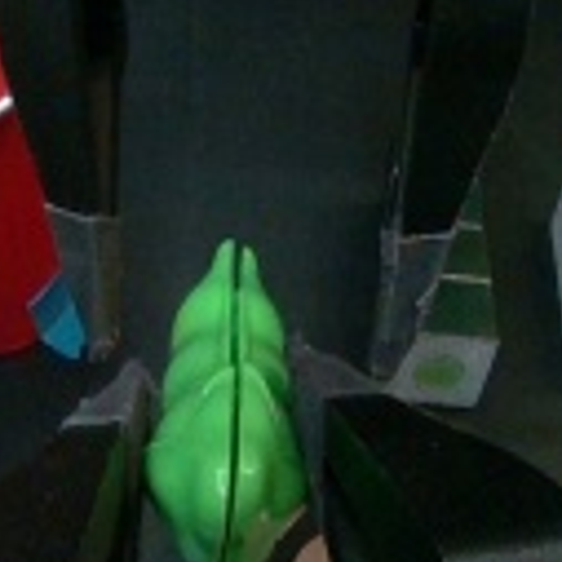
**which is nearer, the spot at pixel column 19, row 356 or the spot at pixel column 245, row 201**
The nearer one is the spot at pixel column 19, row 356.

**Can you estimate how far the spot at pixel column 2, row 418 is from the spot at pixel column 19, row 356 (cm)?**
It's about 2.5 centimeters.

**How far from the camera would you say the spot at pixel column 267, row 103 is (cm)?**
The depth is 40.2 centimeters.

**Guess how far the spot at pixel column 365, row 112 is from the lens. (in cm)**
40.1 centimeters.

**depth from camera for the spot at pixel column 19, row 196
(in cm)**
The spot at pixel column 19, row 196 sits about 25.0 centimeters away.

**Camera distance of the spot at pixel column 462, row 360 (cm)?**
28.4 centimeters, roughly.

